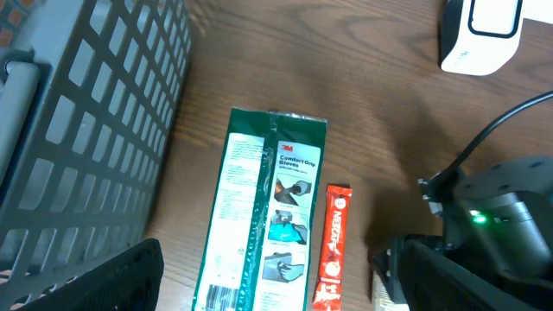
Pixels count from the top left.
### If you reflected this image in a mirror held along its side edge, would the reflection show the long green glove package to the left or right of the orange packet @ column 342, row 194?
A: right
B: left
A

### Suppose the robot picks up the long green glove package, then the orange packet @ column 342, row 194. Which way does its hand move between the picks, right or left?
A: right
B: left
A

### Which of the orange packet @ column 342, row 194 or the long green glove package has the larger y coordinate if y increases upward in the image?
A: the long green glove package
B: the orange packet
B

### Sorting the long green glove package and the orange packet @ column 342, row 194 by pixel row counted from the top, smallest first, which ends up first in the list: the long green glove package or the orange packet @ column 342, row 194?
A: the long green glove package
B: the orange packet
B

